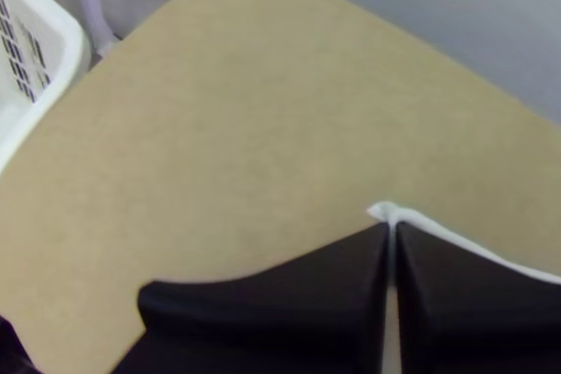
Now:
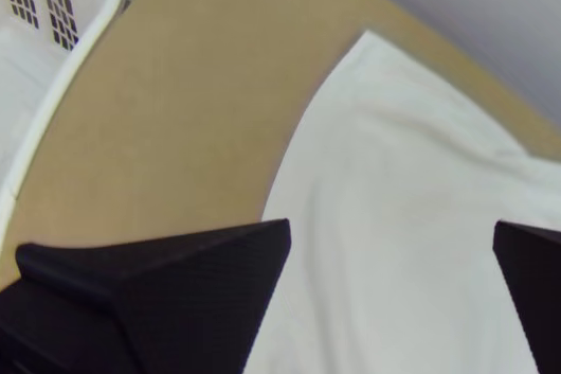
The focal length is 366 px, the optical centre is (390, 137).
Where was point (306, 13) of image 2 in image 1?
[362, 101]
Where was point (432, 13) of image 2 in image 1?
[548, 100]
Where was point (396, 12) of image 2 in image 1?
[506, 98]
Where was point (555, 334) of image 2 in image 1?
on the gripper
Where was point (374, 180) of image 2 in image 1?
out of view
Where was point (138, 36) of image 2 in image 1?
[81, 129]
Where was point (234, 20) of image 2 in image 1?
[235, 112]
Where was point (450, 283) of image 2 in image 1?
out of view
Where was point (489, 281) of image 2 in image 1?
out of view
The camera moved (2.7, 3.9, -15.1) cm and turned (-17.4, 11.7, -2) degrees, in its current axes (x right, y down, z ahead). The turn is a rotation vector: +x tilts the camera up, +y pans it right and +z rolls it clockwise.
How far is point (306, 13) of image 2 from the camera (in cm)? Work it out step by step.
In image 1: (362, 101)
Lens distortion: too large to triangulate
Depth by eye ~ 33.6 cm
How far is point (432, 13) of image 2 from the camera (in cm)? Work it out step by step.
In image 1: (548, 100)
Lens distortion: too large to triangulate
Depth by eye ~ 45.8 cm
